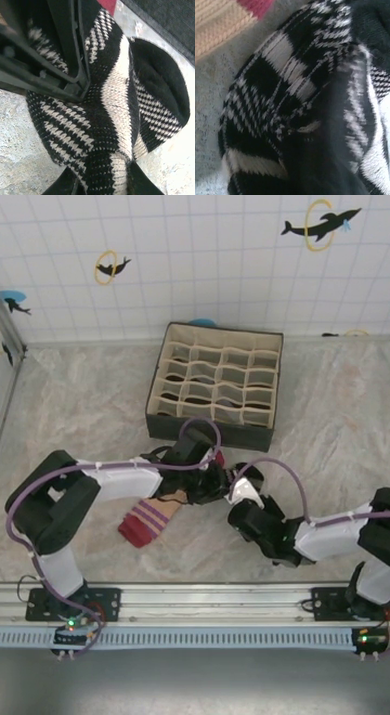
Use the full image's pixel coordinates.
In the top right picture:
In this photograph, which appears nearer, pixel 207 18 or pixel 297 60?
pixel 207 18

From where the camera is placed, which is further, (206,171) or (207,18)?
(206,171)

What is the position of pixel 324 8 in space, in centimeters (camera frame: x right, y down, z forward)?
(1.3, -3.5, 9.0)

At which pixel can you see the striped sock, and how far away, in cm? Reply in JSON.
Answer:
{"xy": [274, 102], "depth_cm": 8.6}

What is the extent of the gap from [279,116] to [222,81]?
2.5 centimetres

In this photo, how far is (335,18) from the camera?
9.1 centimetres

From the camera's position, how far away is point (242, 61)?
0.293 ft

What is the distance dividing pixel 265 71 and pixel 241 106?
1.5 cm

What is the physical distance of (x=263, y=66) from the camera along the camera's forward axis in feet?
0.280

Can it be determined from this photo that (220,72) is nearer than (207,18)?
No

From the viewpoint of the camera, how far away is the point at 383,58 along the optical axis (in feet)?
0.372

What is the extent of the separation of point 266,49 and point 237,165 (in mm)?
41

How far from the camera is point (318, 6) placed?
0.089 meters

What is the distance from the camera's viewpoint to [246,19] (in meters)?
0.062

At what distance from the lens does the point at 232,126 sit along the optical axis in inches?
3.31

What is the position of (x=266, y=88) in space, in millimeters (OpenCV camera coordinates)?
(-9, -3, 85)

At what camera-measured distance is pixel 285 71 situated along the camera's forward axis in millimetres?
87
